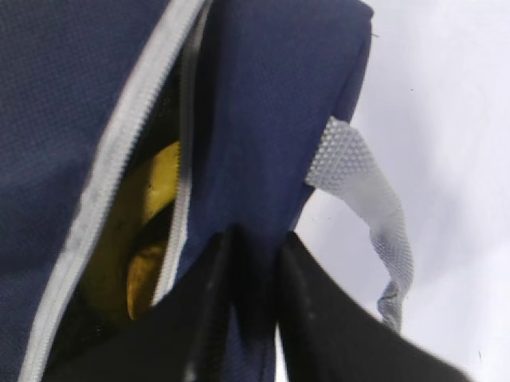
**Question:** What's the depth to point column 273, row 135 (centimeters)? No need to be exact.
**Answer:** 10cm

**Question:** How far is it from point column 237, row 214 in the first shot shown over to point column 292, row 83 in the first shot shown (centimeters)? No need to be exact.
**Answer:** 4cm

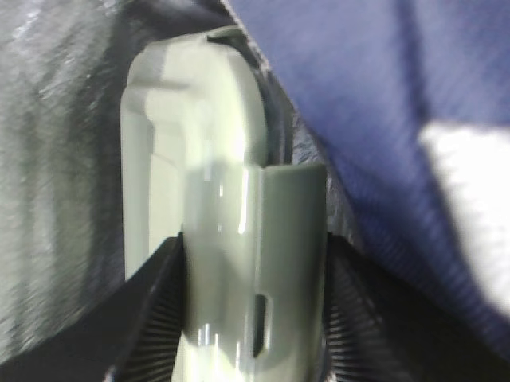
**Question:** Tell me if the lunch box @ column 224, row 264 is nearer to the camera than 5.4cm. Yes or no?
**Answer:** no

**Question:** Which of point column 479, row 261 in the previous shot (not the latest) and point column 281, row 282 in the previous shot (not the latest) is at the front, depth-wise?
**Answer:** point column 281, row 282 in the previous shot (not the latest)

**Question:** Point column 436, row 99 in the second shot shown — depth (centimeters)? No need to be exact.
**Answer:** 7cm

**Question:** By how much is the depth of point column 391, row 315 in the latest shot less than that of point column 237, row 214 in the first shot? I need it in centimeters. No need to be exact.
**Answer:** 4cm

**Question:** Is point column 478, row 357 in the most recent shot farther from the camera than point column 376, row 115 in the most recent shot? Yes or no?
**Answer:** no

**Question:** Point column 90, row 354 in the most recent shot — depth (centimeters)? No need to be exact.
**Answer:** 6cm

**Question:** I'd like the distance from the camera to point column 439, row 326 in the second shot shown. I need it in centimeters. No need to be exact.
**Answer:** 7cm

